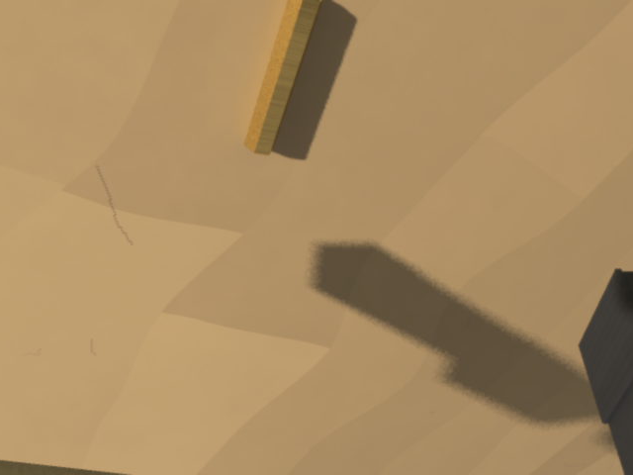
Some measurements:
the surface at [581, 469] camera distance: 39.8 cm
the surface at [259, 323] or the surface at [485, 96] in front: the surface at [485, 96]
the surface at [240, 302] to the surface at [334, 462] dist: 12.7 cm
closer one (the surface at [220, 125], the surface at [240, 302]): the surface at [220, 125]
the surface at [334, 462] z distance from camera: 30.0 cm
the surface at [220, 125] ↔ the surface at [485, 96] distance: 7.9 cm
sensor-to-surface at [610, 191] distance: 23.1 cm
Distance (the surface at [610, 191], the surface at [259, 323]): 13.8 cm
